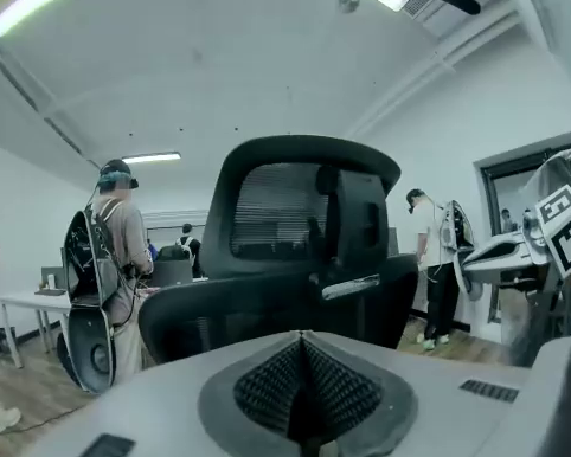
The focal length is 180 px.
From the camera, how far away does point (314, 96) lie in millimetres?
2645

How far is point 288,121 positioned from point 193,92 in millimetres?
1764

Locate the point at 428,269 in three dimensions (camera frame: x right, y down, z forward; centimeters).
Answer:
(125.1, 34.2, 127.2)

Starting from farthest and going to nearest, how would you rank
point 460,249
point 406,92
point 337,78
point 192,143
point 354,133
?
point 192,143, point 354,133, point 337,78, point 406,92, point 460,249

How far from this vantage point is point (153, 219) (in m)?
4.03

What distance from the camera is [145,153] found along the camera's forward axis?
3.56 metres

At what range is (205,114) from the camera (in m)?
2.90

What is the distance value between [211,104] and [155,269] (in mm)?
2791

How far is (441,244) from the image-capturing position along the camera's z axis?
1177mm

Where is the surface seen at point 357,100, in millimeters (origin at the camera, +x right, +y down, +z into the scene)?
(1194, -2266, 2642)

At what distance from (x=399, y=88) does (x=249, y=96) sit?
2239mm

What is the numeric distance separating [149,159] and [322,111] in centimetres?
336.0

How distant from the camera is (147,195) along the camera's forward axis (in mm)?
4007

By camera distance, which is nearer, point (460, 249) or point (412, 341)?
point (460, 249)

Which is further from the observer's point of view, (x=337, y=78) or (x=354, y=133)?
(x=354, y=133)

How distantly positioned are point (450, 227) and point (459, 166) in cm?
92.3

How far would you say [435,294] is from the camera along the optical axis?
1184 millimetres

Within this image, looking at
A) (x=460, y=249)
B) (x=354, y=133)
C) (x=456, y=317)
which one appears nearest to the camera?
(x=460, y=249)

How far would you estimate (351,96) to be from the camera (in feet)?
8.48

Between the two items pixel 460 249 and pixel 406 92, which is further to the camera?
pixel 406 92

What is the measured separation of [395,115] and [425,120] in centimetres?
57.4

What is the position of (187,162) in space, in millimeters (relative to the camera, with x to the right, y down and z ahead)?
(-2504, -1706, 4248)

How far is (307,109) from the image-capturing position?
2.96 meters
